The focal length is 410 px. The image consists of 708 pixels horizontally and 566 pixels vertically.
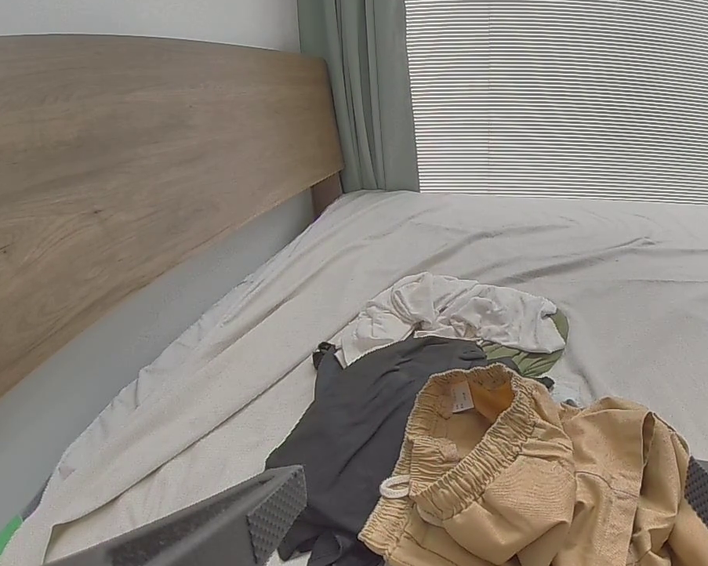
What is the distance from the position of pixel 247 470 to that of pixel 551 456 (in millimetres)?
314

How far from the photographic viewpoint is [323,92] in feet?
4.280

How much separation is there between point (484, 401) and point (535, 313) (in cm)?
25.1

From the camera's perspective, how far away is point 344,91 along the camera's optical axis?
1.325m

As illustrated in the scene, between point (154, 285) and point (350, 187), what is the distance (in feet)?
2.974

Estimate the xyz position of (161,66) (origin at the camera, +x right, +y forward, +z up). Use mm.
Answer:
(-360, 672, 368)

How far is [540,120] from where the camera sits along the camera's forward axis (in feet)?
4.196

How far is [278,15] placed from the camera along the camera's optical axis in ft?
3.748

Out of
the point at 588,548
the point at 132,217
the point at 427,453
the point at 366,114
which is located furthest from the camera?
the point at 366,114

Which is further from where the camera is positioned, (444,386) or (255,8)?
(255,8)

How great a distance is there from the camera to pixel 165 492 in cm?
41.0

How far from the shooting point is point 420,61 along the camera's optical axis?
133.6 centimetres

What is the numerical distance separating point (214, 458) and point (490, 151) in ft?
4.333

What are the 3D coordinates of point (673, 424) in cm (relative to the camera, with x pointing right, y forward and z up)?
(35.7, 35.9, -17.5)

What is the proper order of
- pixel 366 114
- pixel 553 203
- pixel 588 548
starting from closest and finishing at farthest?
pixel 588 548 → pixel 553 203 → pixel 366 114

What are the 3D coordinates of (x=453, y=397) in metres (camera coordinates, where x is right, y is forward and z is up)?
(0.097, 0.401, -0.118)

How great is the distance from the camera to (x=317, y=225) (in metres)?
1.152

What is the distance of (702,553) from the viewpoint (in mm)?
200

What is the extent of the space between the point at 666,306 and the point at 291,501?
0.715 m

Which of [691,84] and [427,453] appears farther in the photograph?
[691,84]

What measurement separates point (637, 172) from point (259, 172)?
4.258 ft

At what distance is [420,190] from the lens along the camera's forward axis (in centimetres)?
149.6

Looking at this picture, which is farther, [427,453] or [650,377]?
[650,377]
